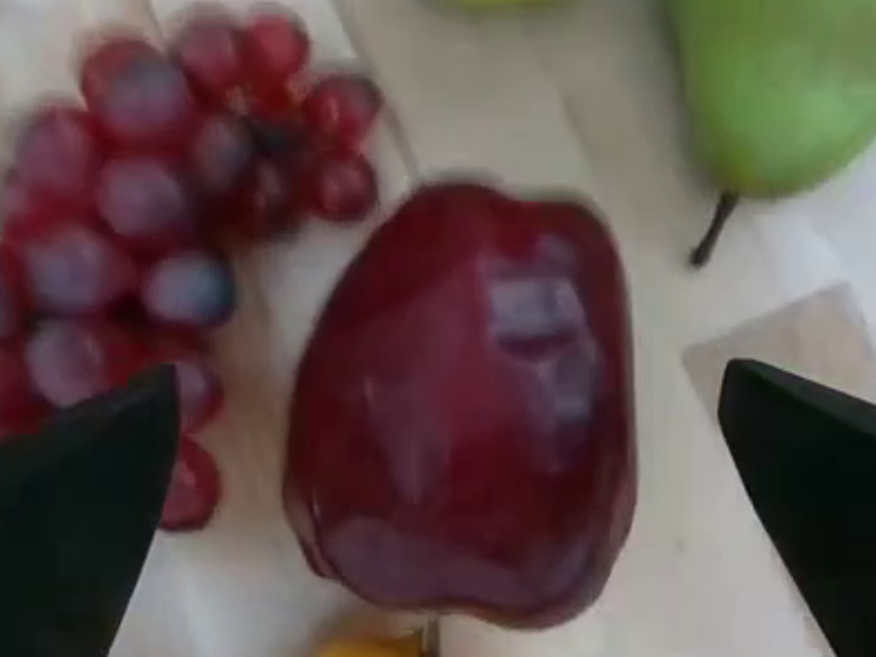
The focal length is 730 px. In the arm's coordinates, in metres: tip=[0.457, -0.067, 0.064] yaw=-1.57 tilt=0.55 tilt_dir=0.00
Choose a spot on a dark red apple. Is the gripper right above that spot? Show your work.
Dark red apple: pixel (465, 419)
Where the gripper would land: (448, 398)
Error right in the image ≈ 0.003 m
Error up in the image ≈ -0.003 m
Image right, in the arm's axes = (cos(yaw), sin(yaw)) = (cos(-1.57), sin(-1.57)) = (0.001, -1.000)
Image up, in the arm's axes = (-sin(yaw), cos(yaw)) = (1.000, 0.001)
Move = error right × image right + error up × image up = 0.003 × (0.001, -1.000) + (-0.003) × (1.000, 0.001) = (-0.003, -0.003) m
Target = tip + move = (0.457, -0.067) + (-0.003, -0.003) = (0.454, -0.070) m
Distance to move = √((-0.003)² + (-0.003)²) = 0.004 m
Lined up (within 0.02 m)? 0.004 < 0.02, so yes
